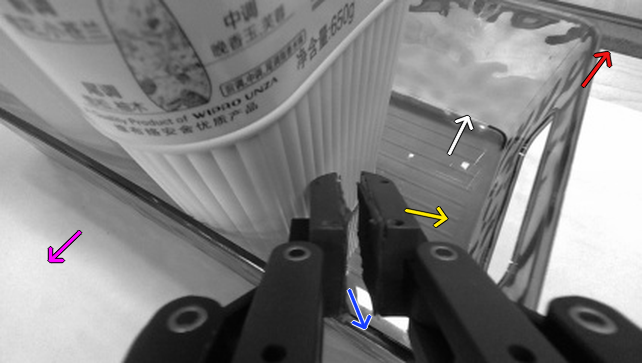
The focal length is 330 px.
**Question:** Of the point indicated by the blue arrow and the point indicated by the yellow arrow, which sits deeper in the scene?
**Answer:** the point indicated by the yellow arrow

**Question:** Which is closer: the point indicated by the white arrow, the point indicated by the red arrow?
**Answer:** the point indicated by the white arrow

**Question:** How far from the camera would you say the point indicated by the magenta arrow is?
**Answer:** 17.4 cm

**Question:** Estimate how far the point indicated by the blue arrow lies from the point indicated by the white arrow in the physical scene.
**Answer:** 17.3 cm

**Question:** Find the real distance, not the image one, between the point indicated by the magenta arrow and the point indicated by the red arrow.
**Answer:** 40.4 cm

